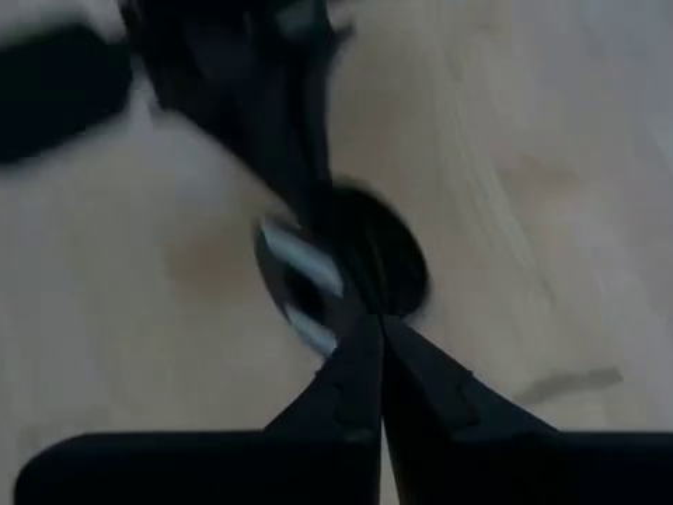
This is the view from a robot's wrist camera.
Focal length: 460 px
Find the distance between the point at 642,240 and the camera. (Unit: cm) About 23.1 cm.
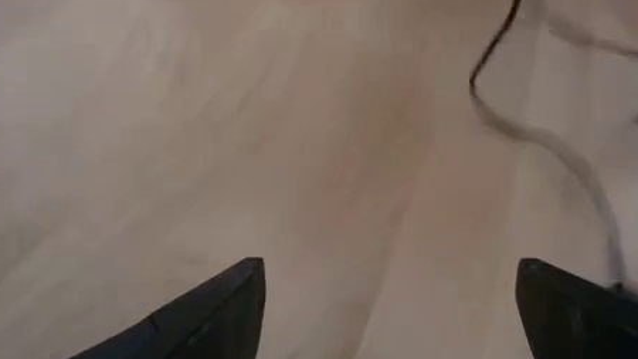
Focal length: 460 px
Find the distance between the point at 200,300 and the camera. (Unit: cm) About 8.1 cm.
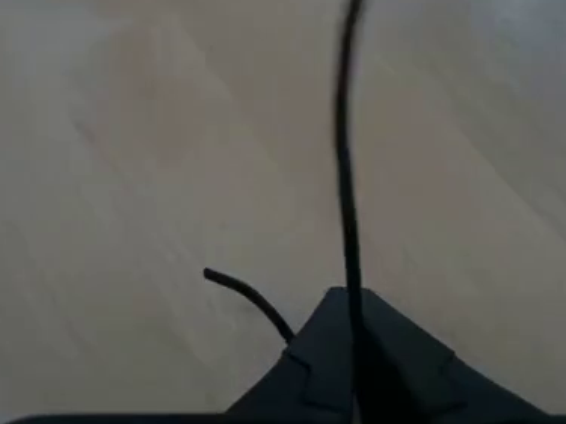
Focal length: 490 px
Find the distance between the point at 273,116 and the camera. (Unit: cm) About 13.4 cm.
